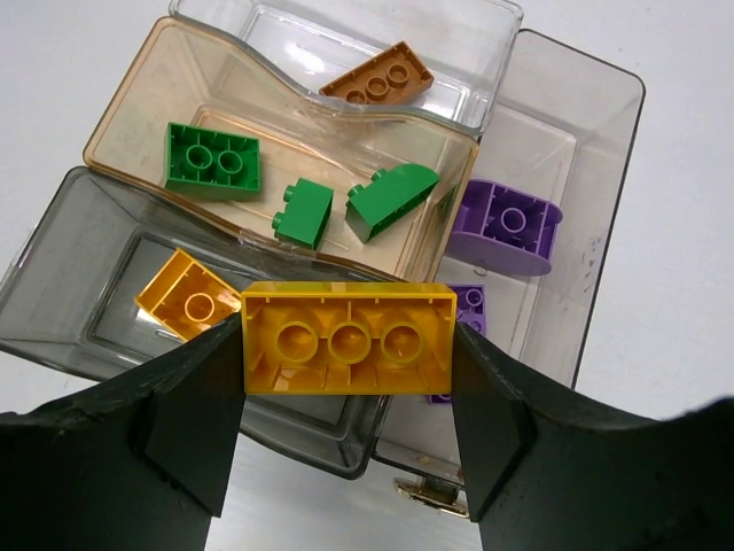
If a tool must reach the yellow lego @ <187, 299> from the side not facing the yellow rectangular plastic brick @ <317, 338>, is that left or right, from the camera's view?
Left

Of the statements the yellow rectangular plastic brick @ <317, 338> is nearer or the yellow lego @ <187, 299> is nearer, regarding closeness to the lens, which one holds?
The yellow rectangular plastic brick is nearer

Suppose someone insists the yellow lego @ <187, 299> is not farther from the camera than the yellow rectangular plastic brick @ <317, 338>. Are they right or wrong?
Wrong

If the column index for the yellow lego @ <187, 299> were accidentally copied from the yellow rectangular plastic brick @ <317, 338>, would it be too small or too large, with columns numbered left to right?
Too large

